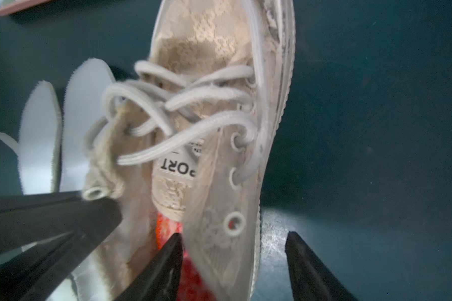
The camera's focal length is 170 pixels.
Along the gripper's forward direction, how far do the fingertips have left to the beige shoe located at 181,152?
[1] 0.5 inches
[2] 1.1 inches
1
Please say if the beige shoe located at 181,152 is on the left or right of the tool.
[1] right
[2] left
2
